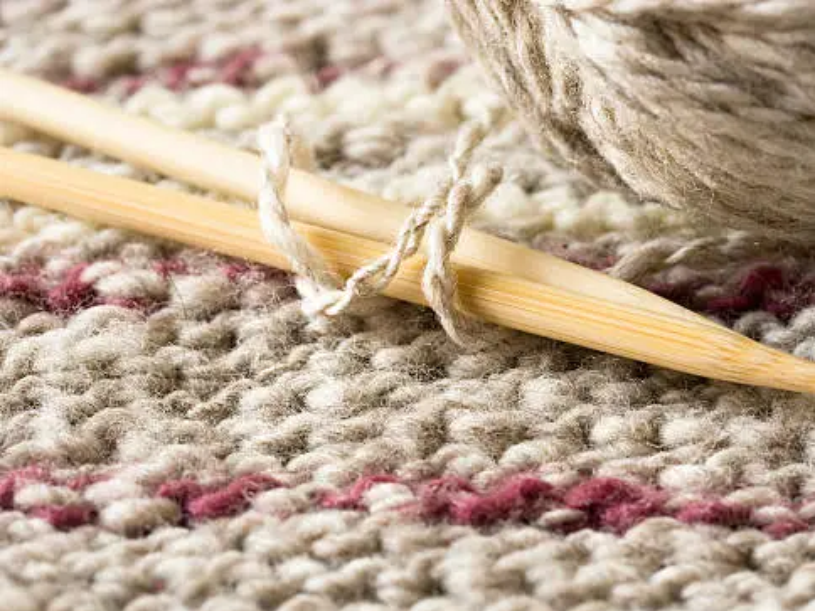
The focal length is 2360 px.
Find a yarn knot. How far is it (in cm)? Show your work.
Location: (406, 243)
Opposite edges: (258, 212), (457, 243)
Apparent size = sqrt((457 - 258)^2 + (243 - 212)^2) = 201 px
Actual size ≈ 1.9 cm
Distance from the camera = focal length * actual size / apparent size = 2360 * 1.9 / 201 = 22.3 cm
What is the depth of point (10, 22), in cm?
27.7
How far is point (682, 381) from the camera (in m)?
0.22
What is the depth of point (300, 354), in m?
0.23
